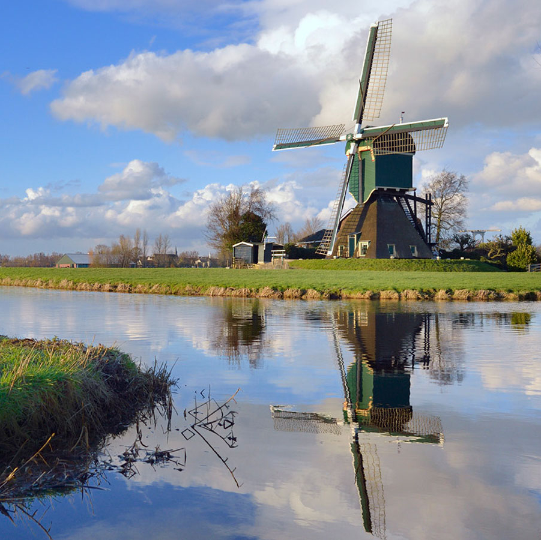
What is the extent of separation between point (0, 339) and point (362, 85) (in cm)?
3949

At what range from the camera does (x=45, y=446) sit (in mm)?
6074

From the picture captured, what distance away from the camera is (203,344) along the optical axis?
14.0 metres

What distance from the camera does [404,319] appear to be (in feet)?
63.9

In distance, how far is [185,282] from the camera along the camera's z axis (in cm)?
3600

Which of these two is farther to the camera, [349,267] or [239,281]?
[349,267]

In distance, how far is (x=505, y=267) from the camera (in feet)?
185

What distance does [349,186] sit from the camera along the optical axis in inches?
1960

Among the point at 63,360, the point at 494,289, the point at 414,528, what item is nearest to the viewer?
the point at 414,528

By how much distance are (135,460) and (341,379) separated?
4634mm

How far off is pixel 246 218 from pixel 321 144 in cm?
2302

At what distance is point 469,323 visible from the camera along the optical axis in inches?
730

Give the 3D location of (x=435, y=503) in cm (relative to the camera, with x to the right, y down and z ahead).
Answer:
(131, 185, 490)

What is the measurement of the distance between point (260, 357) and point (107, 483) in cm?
699

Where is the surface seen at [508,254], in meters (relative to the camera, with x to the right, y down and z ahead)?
(21.76, -1.40, 56.31)

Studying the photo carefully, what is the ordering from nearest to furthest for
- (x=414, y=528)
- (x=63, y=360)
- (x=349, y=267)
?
(x=414, y=528), (x=63, y=360), (x=349, y=267)

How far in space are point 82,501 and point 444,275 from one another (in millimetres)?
39758

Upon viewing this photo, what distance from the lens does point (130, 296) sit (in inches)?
1213

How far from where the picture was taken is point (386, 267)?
4866 centimetres

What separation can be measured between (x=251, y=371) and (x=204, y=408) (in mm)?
2711

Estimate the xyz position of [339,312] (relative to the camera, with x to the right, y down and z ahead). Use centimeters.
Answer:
(244, 151, 2177)

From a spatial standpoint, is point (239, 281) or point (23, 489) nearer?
point (23, 489)

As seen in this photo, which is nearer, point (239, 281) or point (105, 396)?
point (105, 396)
